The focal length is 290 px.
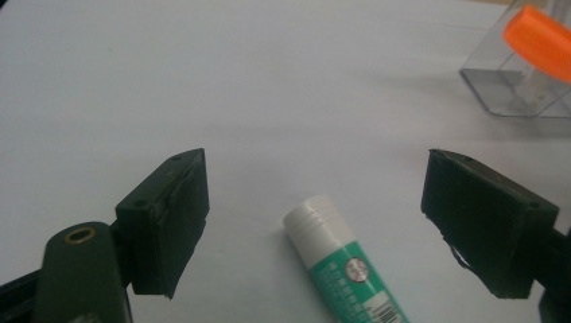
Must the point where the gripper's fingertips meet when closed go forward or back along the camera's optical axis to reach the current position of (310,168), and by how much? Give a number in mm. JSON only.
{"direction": "forward", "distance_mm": 63}

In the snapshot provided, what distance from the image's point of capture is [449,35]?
0.979 feet

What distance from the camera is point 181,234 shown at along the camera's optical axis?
7.5 centimetres

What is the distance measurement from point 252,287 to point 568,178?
23.2 centimetres

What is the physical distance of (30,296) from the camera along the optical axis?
0.058m

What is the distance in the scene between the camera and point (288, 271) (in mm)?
139

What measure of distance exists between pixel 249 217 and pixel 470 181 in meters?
0.103

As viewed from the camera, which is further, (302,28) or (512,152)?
(302,28)

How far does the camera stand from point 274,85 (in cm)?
21.2

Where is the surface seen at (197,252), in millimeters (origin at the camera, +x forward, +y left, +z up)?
(138, 42, -43)

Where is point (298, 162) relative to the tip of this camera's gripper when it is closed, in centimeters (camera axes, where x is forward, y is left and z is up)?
(6.5, 0.2, 0.2)

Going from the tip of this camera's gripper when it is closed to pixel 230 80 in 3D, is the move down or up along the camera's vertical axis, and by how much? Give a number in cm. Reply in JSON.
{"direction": "up", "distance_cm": 6.0}

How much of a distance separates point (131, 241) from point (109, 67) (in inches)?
6.99

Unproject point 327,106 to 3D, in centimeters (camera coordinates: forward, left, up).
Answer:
(20.8, -3.0, 3.9)

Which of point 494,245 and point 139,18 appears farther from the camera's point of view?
point 139,18

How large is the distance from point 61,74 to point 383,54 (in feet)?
0.805

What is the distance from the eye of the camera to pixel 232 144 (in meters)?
0.176

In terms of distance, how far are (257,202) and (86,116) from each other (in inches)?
4.51

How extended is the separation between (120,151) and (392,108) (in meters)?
0.184

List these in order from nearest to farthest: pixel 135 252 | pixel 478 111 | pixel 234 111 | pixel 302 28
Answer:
pixel 135 252, pixel 234 111, pixel 478 111, pixel 302 28

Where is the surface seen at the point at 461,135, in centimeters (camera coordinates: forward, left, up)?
(21.3, -12.9, 1.9)

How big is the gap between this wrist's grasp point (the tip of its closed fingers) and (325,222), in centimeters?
3.2

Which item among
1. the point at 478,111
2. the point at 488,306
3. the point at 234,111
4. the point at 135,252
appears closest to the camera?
the point at 135,252

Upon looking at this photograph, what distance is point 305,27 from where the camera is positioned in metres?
0.264

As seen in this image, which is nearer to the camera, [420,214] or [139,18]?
[420,214]

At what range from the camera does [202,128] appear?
0.180m

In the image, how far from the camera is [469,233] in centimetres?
7.8
